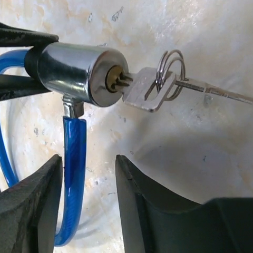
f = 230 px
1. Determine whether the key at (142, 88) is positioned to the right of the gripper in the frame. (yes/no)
Yes
